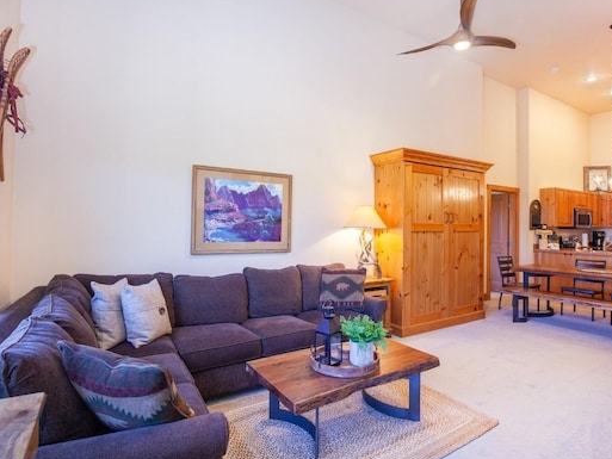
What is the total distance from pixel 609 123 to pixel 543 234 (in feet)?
11.1

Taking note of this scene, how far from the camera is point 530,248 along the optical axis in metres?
6.97

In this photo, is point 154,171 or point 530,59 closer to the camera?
point 154,171

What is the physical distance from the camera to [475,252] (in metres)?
5.13

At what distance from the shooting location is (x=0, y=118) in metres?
2.50

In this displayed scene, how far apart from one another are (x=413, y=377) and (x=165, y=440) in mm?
1669

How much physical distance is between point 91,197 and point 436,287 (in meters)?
4.02

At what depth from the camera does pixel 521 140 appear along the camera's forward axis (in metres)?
6.86

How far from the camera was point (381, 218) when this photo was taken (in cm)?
450

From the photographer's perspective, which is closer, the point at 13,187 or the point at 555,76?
the point at 13,187

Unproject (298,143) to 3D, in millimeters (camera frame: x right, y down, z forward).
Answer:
(-75, -1026, 4224)

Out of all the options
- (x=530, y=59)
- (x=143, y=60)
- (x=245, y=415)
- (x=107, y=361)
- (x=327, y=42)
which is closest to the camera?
(x=107, y=361)

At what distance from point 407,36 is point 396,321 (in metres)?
4.10

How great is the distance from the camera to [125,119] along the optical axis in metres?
3.33

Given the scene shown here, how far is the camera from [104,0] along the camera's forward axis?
3.24 meters

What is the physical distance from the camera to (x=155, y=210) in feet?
11.4

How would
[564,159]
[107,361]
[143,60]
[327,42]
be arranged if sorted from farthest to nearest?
1. [564,159]
2. [327,42]
3. [143,60]
4. [107,361]

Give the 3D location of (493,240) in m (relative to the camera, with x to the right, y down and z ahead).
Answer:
(3.91, 0.22, 7.20)

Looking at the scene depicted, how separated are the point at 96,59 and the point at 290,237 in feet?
8.21

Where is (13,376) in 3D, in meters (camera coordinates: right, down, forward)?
(-0.94, 0.47, 1.22)

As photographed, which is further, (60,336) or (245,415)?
(245,415)

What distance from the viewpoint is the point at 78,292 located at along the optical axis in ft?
8.56

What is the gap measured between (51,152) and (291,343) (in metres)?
2.57
